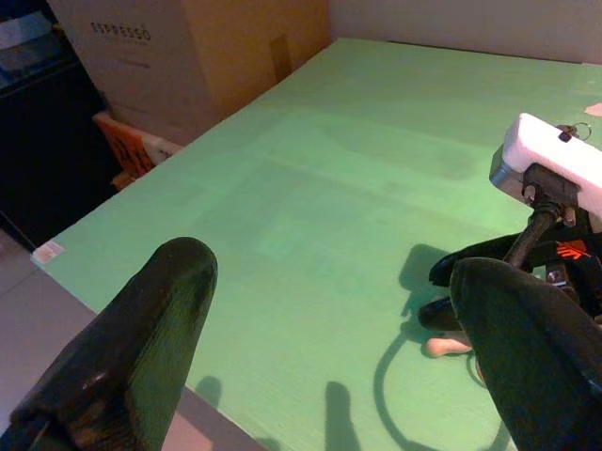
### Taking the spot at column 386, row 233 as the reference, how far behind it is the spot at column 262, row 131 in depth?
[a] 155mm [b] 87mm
a

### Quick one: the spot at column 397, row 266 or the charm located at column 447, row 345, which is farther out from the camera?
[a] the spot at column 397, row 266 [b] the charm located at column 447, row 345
a

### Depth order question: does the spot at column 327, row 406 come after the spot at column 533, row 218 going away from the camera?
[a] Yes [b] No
a

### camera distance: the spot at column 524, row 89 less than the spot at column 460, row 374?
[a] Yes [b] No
b

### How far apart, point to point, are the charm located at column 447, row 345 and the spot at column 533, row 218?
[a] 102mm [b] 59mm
a

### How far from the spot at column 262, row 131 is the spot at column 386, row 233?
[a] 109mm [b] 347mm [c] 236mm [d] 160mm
c

